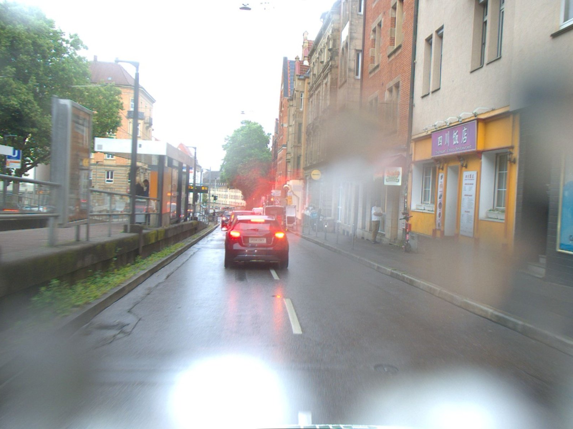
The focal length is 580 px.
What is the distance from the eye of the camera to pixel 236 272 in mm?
15013

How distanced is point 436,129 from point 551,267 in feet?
27.1

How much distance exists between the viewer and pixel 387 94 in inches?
1025

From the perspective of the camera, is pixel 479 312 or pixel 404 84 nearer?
pixel 479 312

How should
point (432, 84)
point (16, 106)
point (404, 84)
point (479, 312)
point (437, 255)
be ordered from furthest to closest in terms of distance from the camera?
point (16, 106) > point (404, 84) > point (432, 84) > point (437, 255) > point (479, 312)

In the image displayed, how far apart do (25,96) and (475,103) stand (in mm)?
35534

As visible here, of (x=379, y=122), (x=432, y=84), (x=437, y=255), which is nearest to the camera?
(x=437, y=255)

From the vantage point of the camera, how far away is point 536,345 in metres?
7.11

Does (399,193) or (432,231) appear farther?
(399,193)

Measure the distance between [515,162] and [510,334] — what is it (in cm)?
649

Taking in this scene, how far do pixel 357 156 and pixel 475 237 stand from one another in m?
17.4

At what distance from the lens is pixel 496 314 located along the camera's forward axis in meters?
8.53

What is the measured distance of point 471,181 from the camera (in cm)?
1578

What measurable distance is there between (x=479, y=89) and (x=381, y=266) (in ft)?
17.6

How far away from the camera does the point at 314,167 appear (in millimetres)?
49646

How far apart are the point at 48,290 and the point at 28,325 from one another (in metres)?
1.08

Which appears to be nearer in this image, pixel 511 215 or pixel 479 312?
pixel 479 312

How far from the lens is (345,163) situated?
36.2m

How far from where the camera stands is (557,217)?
11.5 metres

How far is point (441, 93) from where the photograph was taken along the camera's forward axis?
1866cm

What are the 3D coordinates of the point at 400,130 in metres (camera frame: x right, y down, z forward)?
(4.66, -3.29, 23.57)

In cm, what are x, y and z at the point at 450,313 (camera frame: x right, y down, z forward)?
(267, 154, 938)

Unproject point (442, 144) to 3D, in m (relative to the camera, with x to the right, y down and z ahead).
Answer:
(4.77, -2.03, 17.58)
